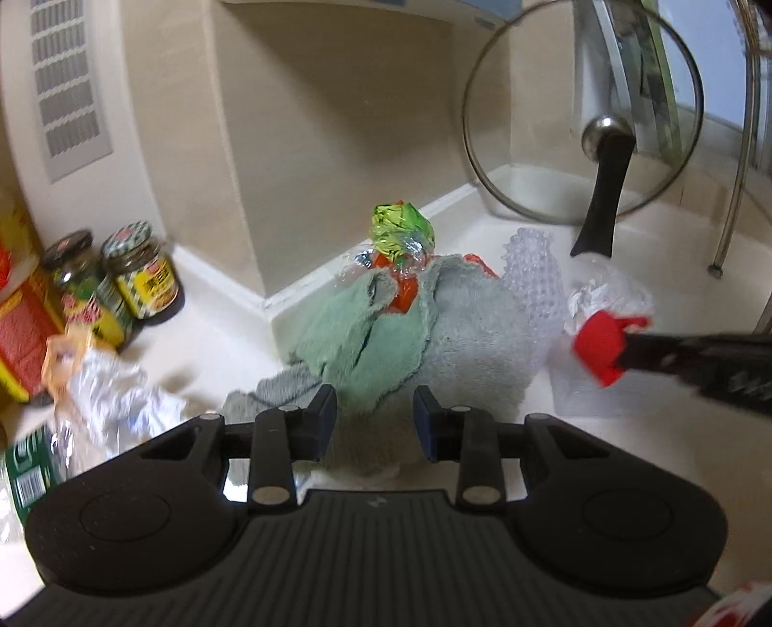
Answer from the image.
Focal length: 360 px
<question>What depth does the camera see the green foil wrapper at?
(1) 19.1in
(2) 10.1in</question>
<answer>2</answer>
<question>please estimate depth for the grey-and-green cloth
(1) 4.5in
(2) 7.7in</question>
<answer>2</answer>
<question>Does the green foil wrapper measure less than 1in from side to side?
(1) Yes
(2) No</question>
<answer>2</answer>
